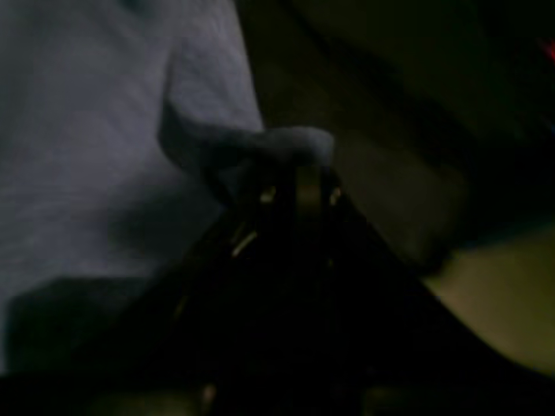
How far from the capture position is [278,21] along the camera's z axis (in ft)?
0.823

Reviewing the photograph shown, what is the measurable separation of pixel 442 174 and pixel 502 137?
0.276ft

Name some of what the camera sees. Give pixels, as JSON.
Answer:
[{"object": "t-shirt", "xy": [67, 145]}]

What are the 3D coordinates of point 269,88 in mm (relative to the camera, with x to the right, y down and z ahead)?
(-5, -87, 230)

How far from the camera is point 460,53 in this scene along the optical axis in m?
0.289

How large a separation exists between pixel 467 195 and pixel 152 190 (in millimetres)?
228

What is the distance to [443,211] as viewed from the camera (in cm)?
23.3

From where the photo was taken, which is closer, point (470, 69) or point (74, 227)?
point (74, 227)

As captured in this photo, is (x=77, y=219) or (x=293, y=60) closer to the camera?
(x=77, y=219)

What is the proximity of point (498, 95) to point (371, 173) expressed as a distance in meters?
0.170

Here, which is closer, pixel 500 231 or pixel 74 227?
pixel 74 227

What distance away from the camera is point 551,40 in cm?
33.1

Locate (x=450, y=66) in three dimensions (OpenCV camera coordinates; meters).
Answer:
(0.160, -0.132, 0.281)

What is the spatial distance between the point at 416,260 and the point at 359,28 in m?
0.202

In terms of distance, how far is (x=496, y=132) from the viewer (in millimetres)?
269

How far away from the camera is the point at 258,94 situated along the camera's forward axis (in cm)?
22.6

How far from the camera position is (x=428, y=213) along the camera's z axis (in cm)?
23.0

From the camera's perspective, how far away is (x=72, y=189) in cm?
16.4
